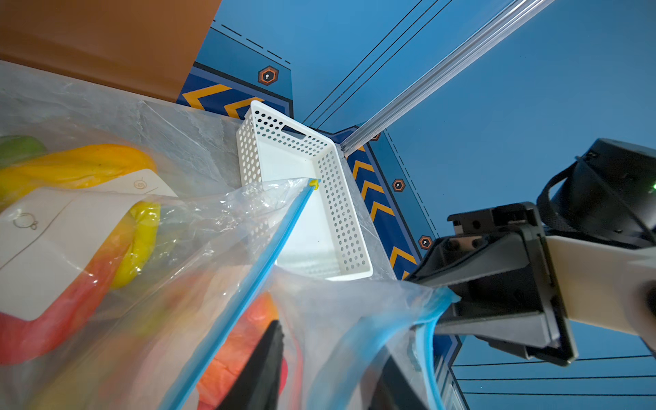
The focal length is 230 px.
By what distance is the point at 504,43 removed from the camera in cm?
60.5

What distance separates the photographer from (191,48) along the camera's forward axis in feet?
1.216

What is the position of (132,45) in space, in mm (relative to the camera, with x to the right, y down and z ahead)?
(-275, -212, 334)

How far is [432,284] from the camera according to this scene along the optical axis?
0.143 m

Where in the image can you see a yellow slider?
[313,182]

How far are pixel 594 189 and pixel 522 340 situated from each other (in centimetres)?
12.6

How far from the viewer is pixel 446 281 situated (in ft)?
0.462

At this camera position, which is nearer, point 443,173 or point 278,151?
point 278,151

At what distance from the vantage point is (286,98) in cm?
56.2

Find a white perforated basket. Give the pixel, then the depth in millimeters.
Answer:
(349, 213), 555 millimeters

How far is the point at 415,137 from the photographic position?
2.459ft

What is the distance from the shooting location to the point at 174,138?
39.0cm

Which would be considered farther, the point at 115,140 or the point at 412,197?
the point at 412,197

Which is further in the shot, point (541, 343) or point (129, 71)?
point (129, 71)

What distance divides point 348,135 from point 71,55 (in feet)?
2.274

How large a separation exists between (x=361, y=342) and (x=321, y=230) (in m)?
0.467

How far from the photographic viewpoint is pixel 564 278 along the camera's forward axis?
0.142 m

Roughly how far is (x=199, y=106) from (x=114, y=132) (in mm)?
180

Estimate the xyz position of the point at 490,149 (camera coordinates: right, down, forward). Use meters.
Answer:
(0.465, -0.134, 0.630)
